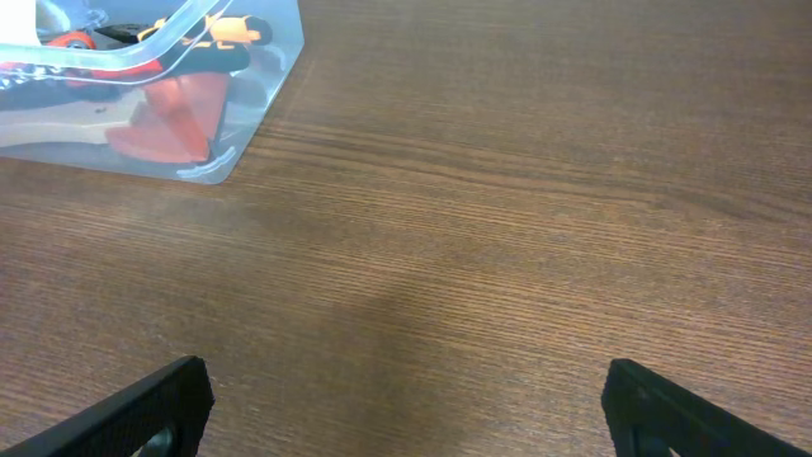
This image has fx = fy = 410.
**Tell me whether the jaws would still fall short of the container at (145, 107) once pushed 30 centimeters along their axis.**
No.

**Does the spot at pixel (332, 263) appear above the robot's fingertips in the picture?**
Yes.

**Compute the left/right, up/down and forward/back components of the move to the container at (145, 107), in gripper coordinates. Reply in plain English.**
The TCP reaches the container at (145, 107) after a tool-frame translation of 17.7 centimeters to the left, 3.0 centimeters up and 21.5 centimeters forward.

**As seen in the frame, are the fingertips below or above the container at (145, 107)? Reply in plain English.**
The fingertips appear below the container at (145, 107) in the frame.

